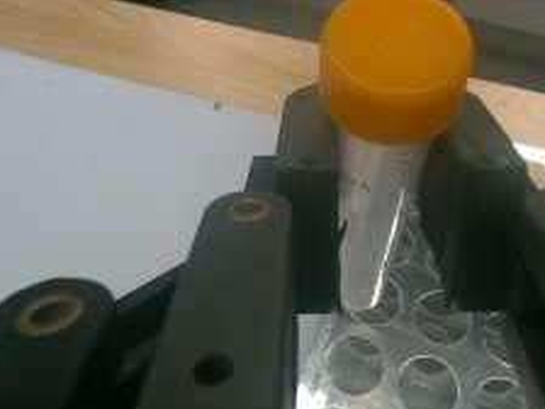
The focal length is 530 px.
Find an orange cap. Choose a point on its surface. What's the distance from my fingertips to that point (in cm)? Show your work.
Where the fingertips would meet: at (382, 164), depth ≈ 11.2 cm
Orange cap: at (395, 45), depth ≈ 7.8 cm
Ahead = object depth - fingertip depth = 7.8 - 11.2 = -3.4 cm
Right of the fingertips ≈ -0.1 cm
Down from the fingertips ≈ -2.0 cm
Straight-line distance = √(ahead² + right² + down²) = √((-3.4)² + (-0.1)² + (-2.0)²) = 3.9 cm
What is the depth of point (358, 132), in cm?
8.1
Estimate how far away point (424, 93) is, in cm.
7.5
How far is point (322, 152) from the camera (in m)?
0.08
